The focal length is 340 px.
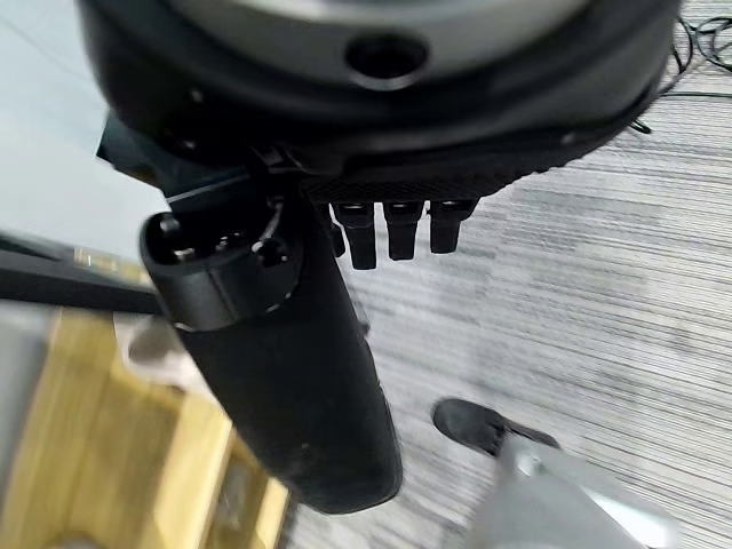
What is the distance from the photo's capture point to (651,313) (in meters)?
0.521

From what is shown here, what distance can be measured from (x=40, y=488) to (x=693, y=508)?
0.864 meters

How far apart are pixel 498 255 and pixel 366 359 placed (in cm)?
57.9

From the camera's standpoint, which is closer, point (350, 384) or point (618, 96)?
point (618, 96)

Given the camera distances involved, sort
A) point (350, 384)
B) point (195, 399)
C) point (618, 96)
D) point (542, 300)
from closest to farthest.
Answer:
1. point (618, 96)
2. point (350, 384)
3. point (195, 399)
4. point (542, 300)

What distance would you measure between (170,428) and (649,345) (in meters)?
0.669

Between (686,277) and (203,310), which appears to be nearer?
(203,310)

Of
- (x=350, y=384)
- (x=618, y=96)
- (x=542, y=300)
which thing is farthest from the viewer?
(x=542, y=300)

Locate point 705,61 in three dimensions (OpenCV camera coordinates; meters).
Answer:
(0.539, -0.357, 0.534)

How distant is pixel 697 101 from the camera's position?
1.756ft

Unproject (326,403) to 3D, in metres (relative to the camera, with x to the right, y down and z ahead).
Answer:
(-0.008, 0.025, 0.073)

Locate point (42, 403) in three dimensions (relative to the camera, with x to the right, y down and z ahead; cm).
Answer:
(-39.4, 14.3, 42.2)

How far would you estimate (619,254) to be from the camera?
54.3 cm

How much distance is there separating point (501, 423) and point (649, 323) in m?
0.267

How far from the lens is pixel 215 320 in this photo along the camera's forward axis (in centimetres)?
5.7

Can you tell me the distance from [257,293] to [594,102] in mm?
56

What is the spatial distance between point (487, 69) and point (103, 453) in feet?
1.978

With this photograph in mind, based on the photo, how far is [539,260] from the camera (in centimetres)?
57.9

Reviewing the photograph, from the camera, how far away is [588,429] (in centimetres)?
52.2

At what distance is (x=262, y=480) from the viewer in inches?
21.01

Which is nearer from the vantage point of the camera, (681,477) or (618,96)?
(618,96)

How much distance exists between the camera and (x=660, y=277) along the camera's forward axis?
523 millimetres

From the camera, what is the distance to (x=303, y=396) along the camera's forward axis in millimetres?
71
